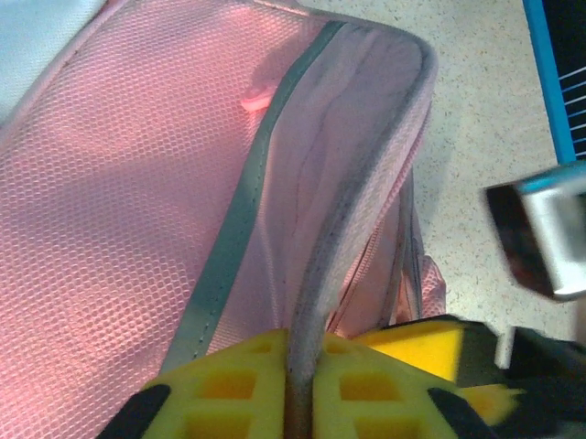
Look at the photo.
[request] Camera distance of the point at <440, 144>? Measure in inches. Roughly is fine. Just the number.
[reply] 14
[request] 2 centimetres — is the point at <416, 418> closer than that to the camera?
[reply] no
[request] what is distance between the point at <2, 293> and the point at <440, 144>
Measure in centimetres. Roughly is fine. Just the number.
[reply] 35
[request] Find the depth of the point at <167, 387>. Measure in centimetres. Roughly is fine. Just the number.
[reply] 6
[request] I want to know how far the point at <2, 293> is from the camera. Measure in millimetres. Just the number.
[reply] 142
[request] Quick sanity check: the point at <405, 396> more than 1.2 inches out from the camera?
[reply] yes
